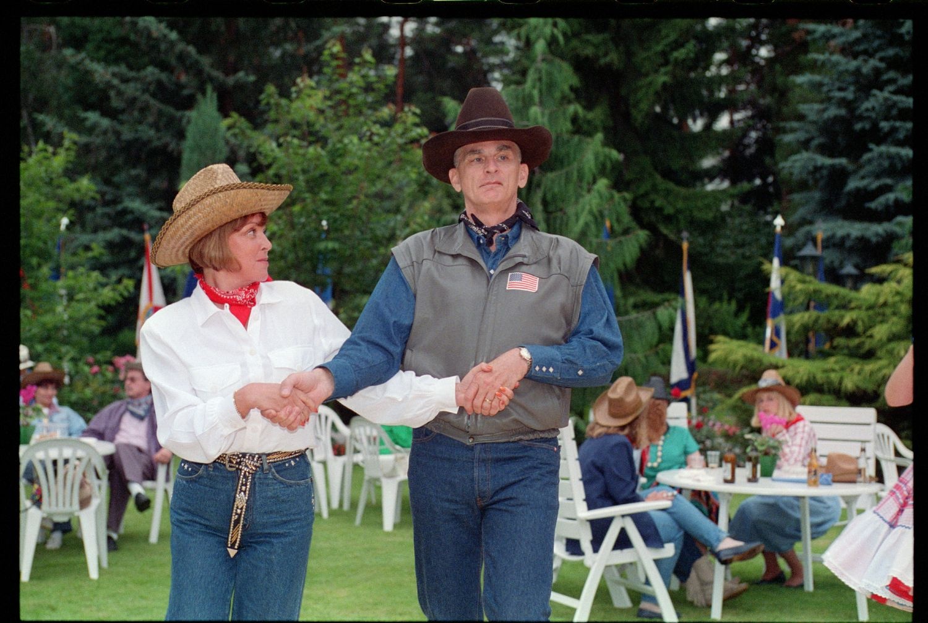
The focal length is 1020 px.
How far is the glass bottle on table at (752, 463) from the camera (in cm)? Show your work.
Endpoints: (751, 448), (752, 482)
Real span ~ 22.3 cm
Span in the image = sqrt((752 - 751)**2 + (482 - 448)**2) = 34 px
Depth = focal length * real span / span in the image = 1020 * 22.3 / 34 = 669.0 cm
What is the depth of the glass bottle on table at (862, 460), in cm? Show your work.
Endpoints: (861, 442), (864, 482)
Real span ~ 26.5 cm
Span in the image = sqrt((864 - 861)**2 + (482 - 442)**2) = 40 px
Depth = focal length * real span / span in the image = 1020 * 26.5 / 40 = 675.8 cm
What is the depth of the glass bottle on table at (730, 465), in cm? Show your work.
Endpoints: (729, 451), (729, 483)
Real span ~ 20.6 cm
Span in the image = 483 - 451 = 32 px
Depth = focal length * real span / span in the image = 1020 * 20.6 / 32 = 656.6 cm
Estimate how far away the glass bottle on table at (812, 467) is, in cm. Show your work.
Endpoints: (813, 447), (813, 486)
Real span ~ 25.1 cm
Span in the image = 486 - 447 = 39 px
Depth = focal length * real span / span in the image = 1020 * 25.1 / 39 = 656.5 cm
